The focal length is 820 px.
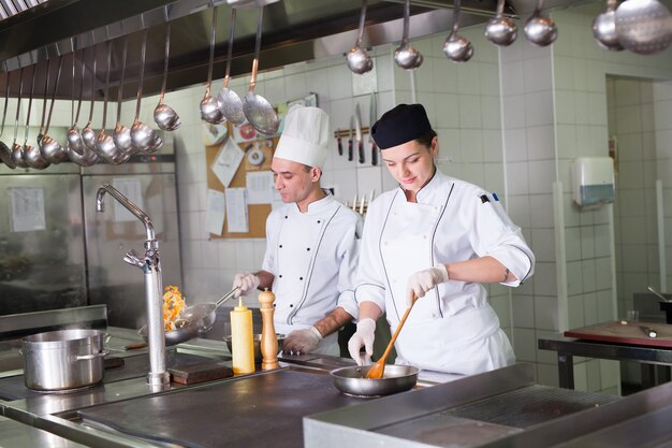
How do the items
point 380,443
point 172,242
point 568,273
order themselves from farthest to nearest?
point 172,242 > point 568,273 > point 380,443

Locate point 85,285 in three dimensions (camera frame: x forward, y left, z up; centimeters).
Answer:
(581, 178, -43)

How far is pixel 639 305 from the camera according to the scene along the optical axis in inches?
171

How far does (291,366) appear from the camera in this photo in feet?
8.82

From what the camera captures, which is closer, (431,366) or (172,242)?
(431,366)

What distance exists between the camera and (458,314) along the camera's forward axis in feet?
9.32

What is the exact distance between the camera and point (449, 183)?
9.61 ft

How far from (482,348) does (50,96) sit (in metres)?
2.59

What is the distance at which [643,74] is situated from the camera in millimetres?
5945

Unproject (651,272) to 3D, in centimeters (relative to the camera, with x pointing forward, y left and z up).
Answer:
(657, -253, -39)

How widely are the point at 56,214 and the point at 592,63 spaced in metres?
3.83

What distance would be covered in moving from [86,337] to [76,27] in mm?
1004

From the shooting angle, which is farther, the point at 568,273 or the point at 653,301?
the point at 568,273

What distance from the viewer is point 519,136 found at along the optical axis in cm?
548

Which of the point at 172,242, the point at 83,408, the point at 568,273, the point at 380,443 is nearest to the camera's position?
the point at 380,443

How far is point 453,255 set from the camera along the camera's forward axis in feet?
9.60

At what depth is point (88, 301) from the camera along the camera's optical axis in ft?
19.2

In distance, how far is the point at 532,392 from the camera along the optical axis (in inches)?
80.7

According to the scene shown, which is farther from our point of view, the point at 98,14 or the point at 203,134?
the point at 203,134

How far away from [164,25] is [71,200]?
3002 millimetres

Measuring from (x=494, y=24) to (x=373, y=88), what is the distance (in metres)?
3.24

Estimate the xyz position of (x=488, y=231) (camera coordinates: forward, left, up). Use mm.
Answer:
(2785, -520, -26)

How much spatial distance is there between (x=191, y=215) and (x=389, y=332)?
281cm
